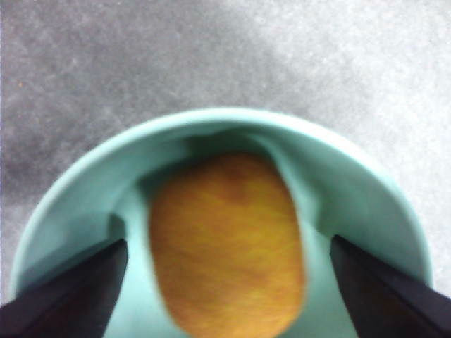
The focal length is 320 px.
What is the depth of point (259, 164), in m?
0.109
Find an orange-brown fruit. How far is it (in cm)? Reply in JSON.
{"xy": [226, 241], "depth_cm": 9.9}
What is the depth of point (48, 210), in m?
0.083
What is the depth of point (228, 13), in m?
0.130
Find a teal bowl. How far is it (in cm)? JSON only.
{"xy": [345, 196], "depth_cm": 10.5}
